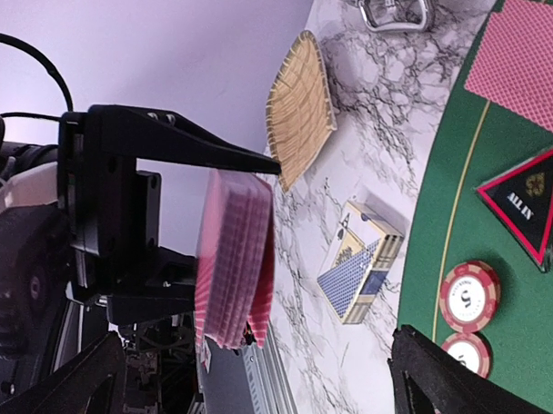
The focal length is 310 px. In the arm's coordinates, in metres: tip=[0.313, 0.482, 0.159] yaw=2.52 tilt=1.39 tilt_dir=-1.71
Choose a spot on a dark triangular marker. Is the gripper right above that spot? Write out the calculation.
Dark triangular marker: pixel (519, 195)
Going straight down, the gripper lands at: (259, 352)
Error right in the picture ≈ 0.053 m
Error up in the picture ≈ 0.059 m
Picture right, in the arm's axes = (cos(yaw), sin(yaw)) = (cos(2.52), sin(2.52)) = (-0.813, 0.582)
Picture up, in the arm's axes = (-sin(yaw), cos(yaw)) = (-0.582, -0.813)
Move = error right × picture right + error up × picture up = 0.053 × (-0.813, 0.582) + 0.059 × (-0.582, -0.813) = (-0.077, -0.017) m
Goal = tip + move = (0.313, 0.482) + (-0.077, -0.017) = (0.236, 0.465) m
Distance to move = √((-0.077)² + (-0.017)²) = 0.079 m
Lined up (within 0.02 m)? 0.079 ≥ 0.02, so no
